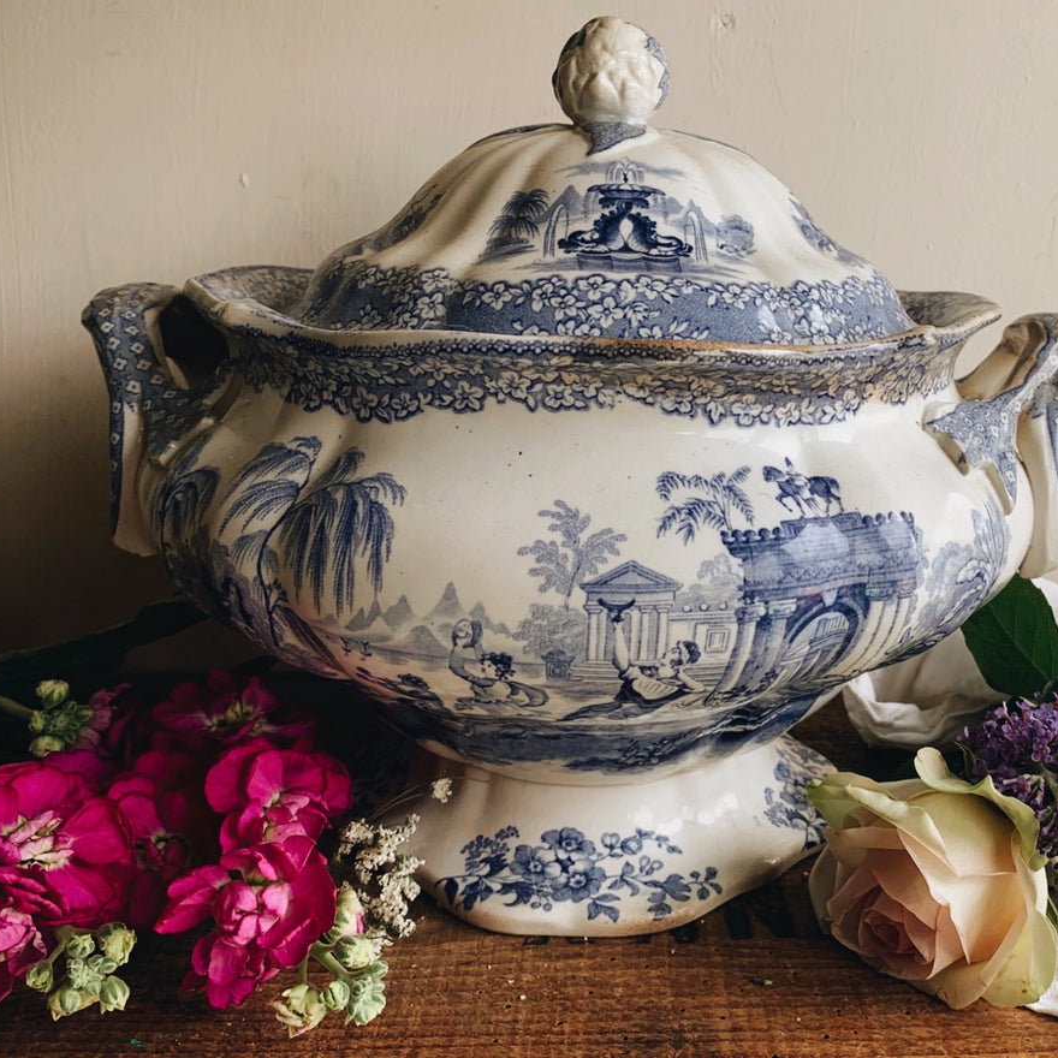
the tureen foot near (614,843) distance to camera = 0.53 m
